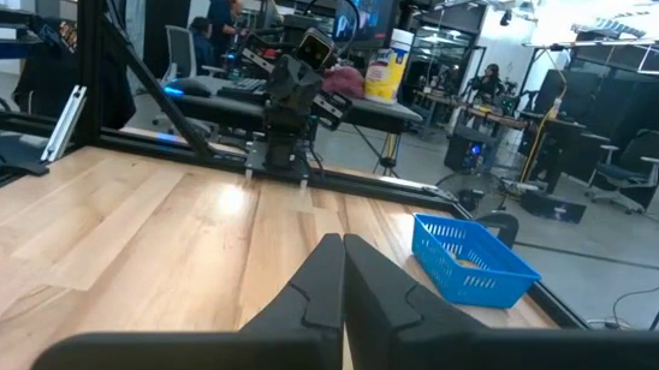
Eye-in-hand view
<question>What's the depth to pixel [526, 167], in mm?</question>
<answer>4784 millimetres</answer>
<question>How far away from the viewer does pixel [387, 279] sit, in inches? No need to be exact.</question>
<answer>3 inches</answer>
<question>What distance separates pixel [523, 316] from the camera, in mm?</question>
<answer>496 millimetres</answer>
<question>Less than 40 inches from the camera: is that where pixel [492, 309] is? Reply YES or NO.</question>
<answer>YES</answer>
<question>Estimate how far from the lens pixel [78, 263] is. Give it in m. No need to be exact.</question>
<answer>0.38 metres</answer>
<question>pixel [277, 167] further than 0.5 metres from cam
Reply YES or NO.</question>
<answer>YES</answer>
